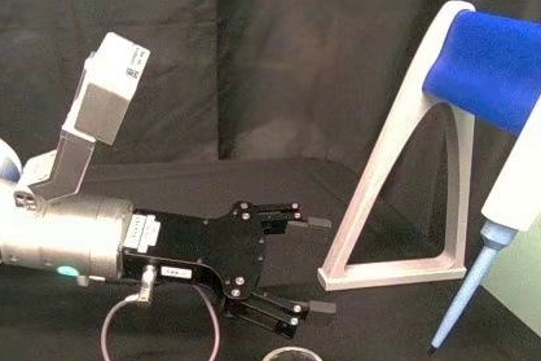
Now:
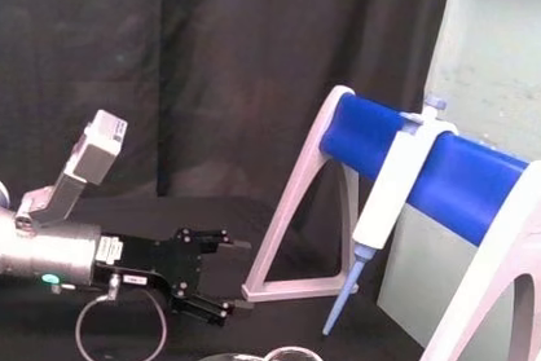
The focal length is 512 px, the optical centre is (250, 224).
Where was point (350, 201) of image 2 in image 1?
[461, 158]
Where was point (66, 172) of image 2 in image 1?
[66, 128]
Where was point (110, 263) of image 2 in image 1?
[143, 251]
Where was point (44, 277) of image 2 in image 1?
[60, 269]
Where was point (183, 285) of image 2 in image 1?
[239, 280]
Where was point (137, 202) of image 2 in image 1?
[196, 167]
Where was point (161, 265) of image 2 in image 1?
[210, 253]
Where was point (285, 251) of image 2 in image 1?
[373, 226]
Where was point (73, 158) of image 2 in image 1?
[74, 107]
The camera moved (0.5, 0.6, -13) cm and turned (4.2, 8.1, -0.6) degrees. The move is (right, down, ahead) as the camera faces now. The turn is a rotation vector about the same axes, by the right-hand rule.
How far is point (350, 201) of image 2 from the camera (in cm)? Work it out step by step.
In image 1: (461, 158)
Lens distortion: small
With the camera's turn undone = (461, 158) rotated by (-4.2, -8.1, 0.6) degrees = (380, 200)
Disparity in x = 380 - 350 = 30 px
Pixels from centre = 380 - 250 = 130 px
Depth = (focal length * move right - pixels from centre * move ahead) / disparity = (512 * 0.5 - 130 * (-13)) / 30 = (256 - (-1690)) / 30 = 1946 / 30 = 64.9 cm
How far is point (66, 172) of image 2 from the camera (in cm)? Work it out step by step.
In image 1: (66, 128)
Lens distortion: small
With the camera's turn undone = (66, 128) rotated by (-4.2, -8.1, 0.6) degrees = (-17, 159)
Disparity in x = -17 - 66 = -83 px
Pixels from centre = -17 - 250 = -267 px
Depth = (focal length * move right - pixels from centre * move ahead) / disparity = (512 * 0.5 - (-267) * (-13)) / (-83) = (256 - 3471) / (-83) = -3215 / (-83) = 38.7 cm
